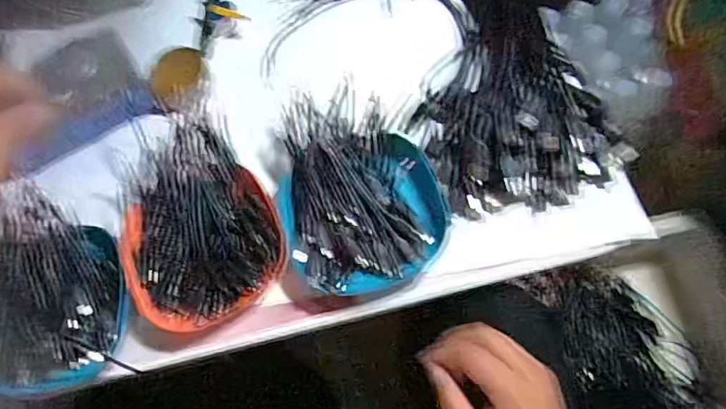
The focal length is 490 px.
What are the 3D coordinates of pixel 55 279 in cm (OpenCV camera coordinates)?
(-27.6, 6.7, 42.6)

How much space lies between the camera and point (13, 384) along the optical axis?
393 mm

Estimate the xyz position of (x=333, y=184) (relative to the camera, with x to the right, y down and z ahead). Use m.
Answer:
(-0.028, -0.018, 0.439)

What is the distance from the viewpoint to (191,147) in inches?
17.72

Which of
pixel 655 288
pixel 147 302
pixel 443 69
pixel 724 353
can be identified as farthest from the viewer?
pixel 655 288

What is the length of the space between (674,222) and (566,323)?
0.874 ft

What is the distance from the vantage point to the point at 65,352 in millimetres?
411

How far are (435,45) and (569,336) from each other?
486 mm

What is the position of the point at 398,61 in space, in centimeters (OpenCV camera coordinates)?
(3.6, -15.0, 51.7)

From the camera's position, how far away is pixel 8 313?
0.409m

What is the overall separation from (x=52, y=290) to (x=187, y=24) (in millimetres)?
319

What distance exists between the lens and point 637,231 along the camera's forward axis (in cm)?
44.1

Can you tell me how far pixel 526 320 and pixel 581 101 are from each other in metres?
0.432

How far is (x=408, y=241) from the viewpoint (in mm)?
432

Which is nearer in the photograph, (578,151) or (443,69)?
(578,151)

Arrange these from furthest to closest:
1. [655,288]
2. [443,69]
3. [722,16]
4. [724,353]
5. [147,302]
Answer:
[655,288]
[724,353]
[722,16]
[443,69]
[147,302]

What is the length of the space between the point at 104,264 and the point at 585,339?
2.129 ft

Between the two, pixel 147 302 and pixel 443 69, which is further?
pixel 443 69

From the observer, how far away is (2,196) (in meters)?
0.427

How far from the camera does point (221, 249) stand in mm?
433

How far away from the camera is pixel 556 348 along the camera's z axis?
2.470 ft

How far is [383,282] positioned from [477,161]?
0.137m

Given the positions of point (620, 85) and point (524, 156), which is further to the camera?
point (620, 85)
